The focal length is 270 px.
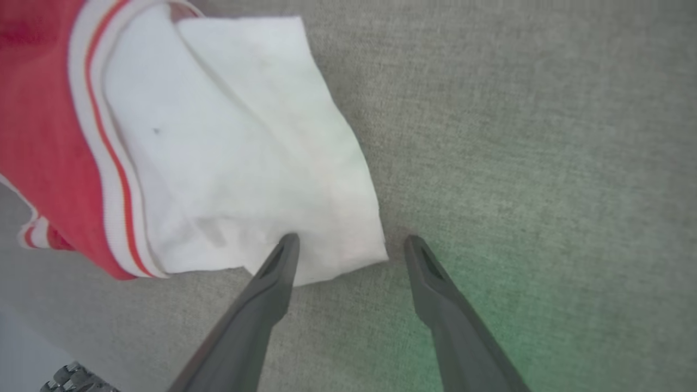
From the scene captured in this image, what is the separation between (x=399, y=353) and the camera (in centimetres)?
9.9

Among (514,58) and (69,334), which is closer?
(514,58)

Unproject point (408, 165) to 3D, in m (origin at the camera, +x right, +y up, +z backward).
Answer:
(0.023, 0.011, -0.101)

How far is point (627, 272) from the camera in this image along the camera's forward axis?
0.275 ft

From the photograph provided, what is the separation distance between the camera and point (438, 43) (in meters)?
0.101

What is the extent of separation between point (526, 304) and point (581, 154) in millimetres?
54

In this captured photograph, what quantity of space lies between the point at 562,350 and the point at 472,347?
2.06 inches

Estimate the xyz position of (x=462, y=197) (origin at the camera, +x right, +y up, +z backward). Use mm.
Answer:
(41, -1, -96)

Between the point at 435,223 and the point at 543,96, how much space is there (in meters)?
0.058

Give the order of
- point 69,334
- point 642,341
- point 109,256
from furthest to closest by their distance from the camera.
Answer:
point 69,334, point 109,256, point 642,341

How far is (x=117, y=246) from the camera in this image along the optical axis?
106mm

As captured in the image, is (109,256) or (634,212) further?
(109,256)

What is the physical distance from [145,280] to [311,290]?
0.084 m

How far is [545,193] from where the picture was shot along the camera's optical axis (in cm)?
9.0

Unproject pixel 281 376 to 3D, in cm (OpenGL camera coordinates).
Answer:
(-2.7, -7.5, -11.0)

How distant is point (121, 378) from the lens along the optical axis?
0.132 meters

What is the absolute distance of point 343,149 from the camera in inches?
3.74

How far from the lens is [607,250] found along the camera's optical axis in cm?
8.5

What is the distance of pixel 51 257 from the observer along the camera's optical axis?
14.5 cm

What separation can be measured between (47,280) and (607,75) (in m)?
0.282

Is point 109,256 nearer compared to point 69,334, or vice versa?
point 109,256

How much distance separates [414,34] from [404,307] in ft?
0.342

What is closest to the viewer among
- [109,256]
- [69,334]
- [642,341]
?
[642,341]
